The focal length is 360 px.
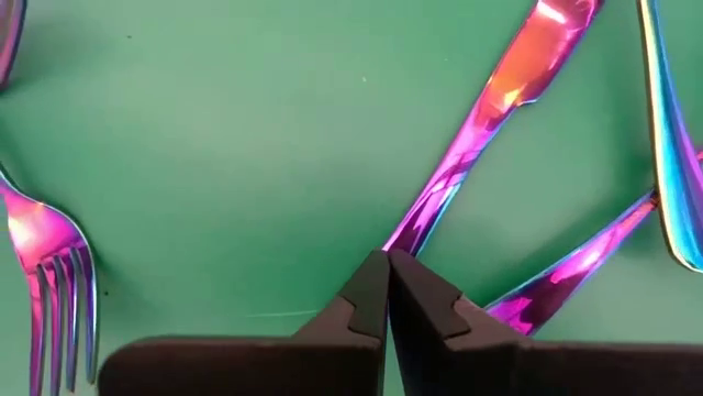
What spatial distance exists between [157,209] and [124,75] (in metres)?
0.049

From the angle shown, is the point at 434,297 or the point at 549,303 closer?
the point at 434,297

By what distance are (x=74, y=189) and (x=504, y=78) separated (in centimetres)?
15.7

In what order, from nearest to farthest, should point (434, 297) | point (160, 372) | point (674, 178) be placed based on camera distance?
point (160, 372) → point (434, 297) → point (674, 178)

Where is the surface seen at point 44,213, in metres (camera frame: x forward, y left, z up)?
(0.122, 0.107, -0.005)

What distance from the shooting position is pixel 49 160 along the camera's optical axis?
125 mm

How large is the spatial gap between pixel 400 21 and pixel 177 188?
99 mm

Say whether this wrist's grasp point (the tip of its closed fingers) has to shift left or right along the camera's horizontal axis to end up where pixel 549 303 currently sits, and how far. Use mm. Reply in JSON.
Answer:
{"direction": "right", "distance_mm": 56}

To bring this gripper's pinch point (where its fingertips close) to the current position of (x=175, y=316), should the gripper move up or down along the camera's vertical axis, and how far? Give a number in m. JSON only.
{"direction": "down", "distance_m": 0.023}

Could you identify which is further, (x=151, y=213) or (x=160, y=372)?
(x=151, y=213)

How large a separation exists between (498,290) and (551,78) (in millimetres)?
77

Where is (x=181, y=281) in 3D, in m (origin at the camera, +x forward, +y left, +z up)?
(0.126, 0.061, -0.029)

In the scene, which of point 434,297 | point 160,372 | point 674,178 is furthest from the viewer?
point 674,178

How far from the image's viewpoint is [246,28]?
4.95 inches

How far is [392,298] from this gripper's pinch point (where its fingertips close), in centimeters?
2.0

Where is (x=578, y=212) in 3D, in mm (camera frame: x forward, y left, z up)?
(125, -80, -5)

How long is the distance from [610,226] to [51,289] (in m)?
0.195

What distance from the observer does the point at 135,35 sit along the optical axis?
125 mm

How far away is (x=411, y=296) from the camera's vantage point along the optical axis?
7.6 cm

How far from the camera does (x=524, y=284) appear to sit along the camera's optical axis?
0.398 ft

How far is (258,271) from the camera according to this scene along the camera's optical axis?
0.412 ft

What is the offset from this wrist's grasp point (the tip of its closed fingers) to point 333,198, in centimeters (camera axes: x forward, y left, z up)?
(1.6, 1.7, 1.9)

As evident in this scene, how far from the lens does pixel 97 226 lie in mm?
126

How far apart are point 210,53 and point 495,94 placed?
0.102m

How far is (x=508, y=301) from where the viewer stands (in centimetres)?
12.1

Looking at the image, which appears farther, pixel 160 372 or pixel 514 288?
pixel 514 288

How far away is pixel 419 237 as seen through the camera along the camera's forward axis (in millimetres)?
124
